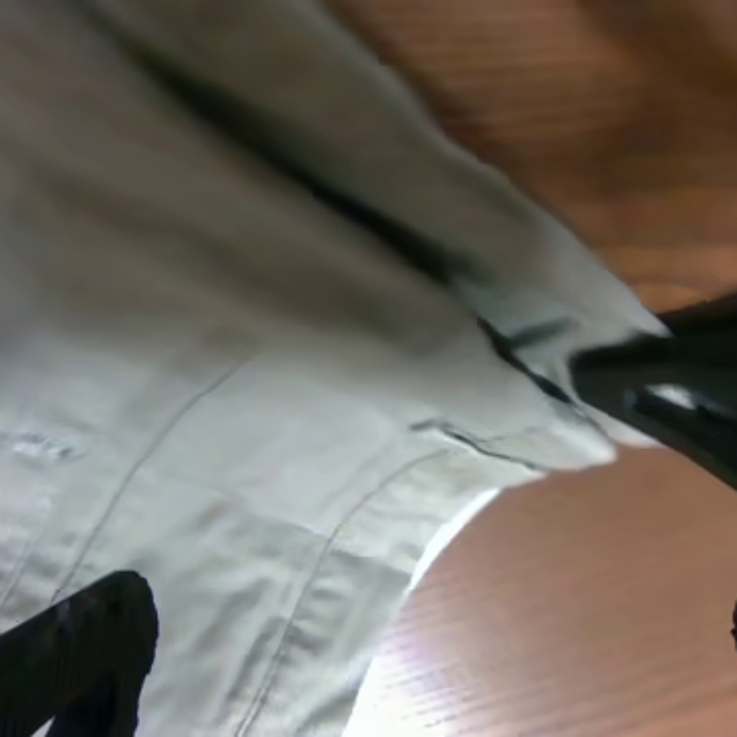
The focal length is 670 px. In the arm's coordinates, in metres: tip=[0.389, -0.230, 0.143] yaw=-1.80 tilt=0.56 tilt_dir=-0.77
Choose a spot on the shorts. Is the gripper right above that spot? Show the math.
Shorts: at (97, 369)
Where the gripper would land: (318, 471)
Gap right in the picture ≈ -0.072 m
Gap up in the picture ≈ 0.036 m
Picture right, in the arm's axes = (cos(yaw), sin(yaw)) = (cos(-1.80), sin(-1.80)) = (-0.227, -0.974)
Picture up, in the arm's axes = (-sin(yaw), cos(yaw)) = (0.974, -0.227)
Move = gap right × picture right + gap up × picture up = -0.072 × (-0.227, -0.974) + 0.036 × (0.974, -0.227) = (0.051, 0.062) m
Goal = tip + move = (0.389, -0.230) + (0.051, 0.062) = (0.440, -0.168) m
Length of the move = √(0.051² + 0.062²) = 0.080 m
Lined up (within 0.02 m)? 0.080 ≥ 0.02, so no
